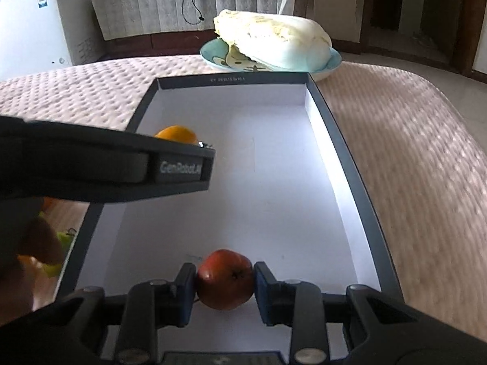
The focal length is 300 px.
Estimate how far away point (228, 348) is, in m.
0.152
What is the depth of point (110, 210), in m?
0.207
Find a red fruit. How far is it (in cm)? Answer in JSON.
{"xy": [225, 276], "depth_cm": 12.5}
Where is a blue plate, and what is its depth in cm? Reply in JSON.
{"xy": [216, 53], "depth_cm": 43.2}
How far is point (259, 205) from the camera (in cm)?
22.8
